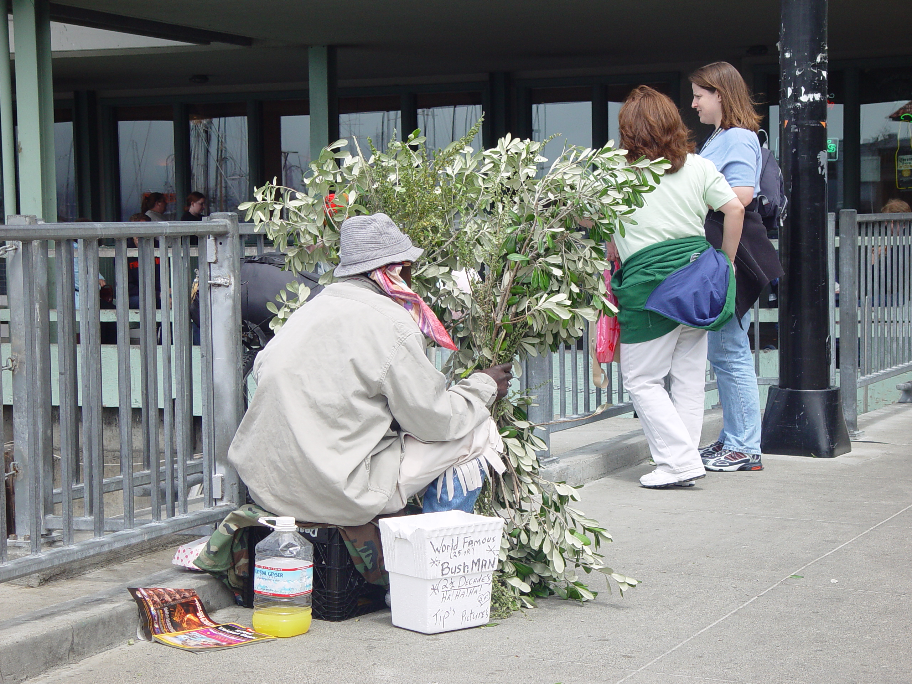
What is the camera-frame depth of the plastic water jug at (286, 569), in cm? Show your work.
Edge pixels: (286, 516), (283, 637)
Real span parallel to the image plane: about 38.4 cm
Span in the image = sqrt((286 - 283)^2 + (637 - 516)^2) = 121 px
Focal length: about 1070 px
Depth = focal length * real span / span in the image = 1070 * 38.4 / 121 = 339.6 cm
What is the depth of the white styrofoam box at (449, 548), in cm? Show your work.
Edge pixels: (382, 548), (500, 541)
Real span parallel to the image plane: about 36.6 cm
Span in the image = sqrt((500 - 382)^2 + (548 - 541)^2) = 118 px
Depth = focal length * real span / span in the image = 1070 * 36.6 / 118 = 331.9 cm
